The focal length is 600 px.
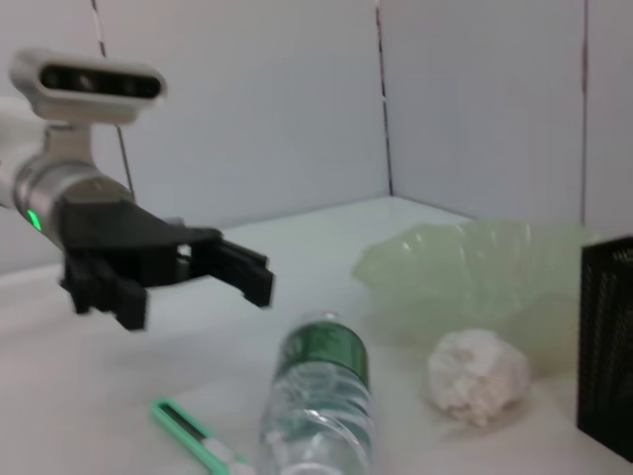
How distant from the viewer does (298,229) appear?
84.2cm

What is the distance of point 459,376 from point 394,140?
0.63 meters

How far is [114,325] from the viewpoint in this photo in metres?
0.57

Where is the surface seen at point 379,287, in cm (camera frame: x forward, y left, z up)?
(50.6, -4.8, -4.1)

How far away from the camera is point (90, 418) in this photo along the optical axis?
41.3 centimetres

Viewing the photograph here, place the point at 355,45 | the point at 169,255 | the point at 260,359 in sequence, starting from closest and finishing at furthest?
the point at 169,255 < the point at 260,359 < the point at 355,45

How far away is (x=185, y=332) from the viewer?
0.54m

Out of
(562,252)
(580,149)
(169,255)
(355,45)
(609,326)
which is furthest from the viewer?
(355,45)

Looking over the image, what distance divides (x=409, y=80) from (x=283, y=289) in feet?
1.38

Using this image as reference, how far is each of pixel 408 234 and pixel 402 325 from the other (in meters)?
0.10

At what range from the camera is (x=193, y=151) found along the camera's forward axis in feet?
2.80

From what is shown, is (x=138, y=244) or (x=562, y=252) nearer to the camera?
(x=138, y=244)

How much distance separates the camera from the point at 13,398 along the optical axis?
0.45 metres

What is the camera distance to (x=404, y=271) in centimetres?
54.4

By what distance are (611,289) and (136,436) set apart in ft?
0.96

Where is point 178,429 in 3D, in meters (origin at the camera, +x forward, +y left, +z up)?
(0.372, 0.089, -0.118)

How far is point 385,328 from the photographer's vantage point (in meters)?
0.50

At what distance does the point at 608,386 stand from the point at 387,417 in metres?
0.13

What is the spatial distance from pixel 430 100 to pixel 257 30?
26.4 cm

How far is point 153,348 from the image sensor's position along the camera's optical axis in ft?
1.68

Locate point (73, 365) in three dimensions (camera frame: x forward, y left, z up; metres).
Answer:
(0.495, 0.204, -0.104)

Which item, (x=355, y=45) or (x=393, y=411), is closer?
(x=393, y=411)

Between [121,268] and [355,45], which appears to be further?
[355,45]
